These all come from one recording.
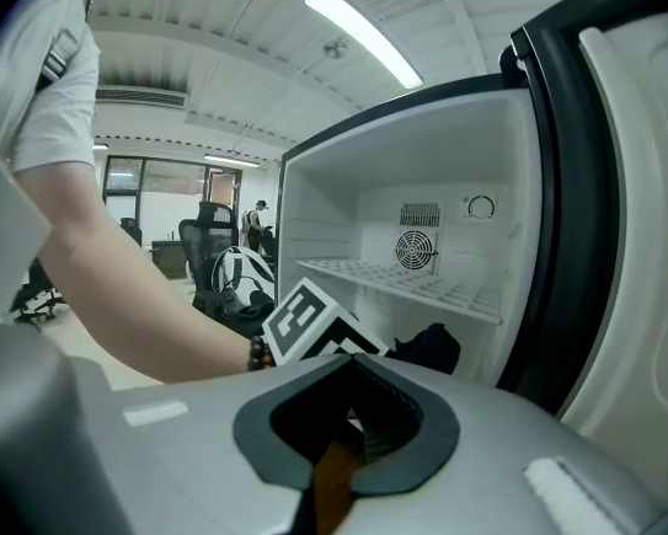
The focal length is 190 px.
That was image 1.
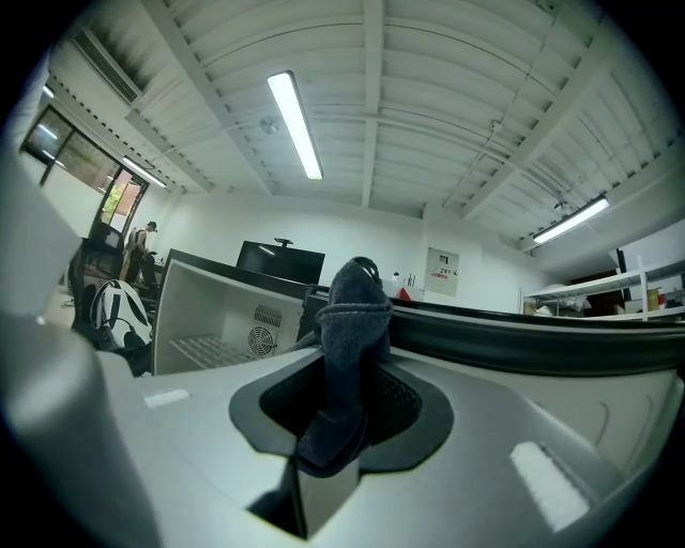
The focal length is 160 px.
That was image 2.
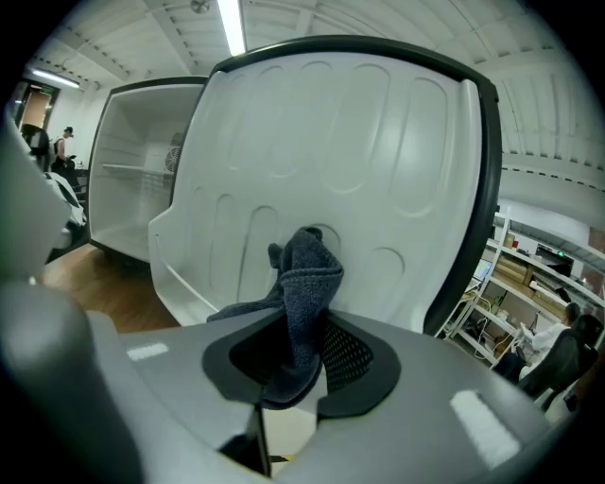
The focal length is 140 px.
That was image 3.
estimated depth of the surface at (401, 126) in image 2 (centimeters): 123.6
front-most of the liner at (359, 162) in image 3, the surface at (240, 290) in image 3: liner at (359, 162) in image 3
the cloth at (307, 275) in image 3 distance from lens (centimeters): 9.5
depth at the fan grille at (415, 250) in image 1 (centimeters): 35.5
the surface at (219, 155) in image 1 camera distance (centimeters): 363.5
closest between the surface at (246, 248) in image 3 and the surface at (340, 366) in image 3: surface at (340, 366) in image 3
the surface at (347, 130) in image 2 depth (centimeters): 142.1
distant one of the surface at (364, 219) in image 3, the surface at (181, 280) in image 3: surface at (181, 280) in image 3
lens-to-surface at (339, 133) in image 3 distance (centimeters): 10.7
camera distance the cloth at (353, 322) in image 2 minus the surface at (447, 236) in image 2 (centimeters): -202.9
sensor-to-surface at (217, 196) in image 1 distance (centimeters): 405.0
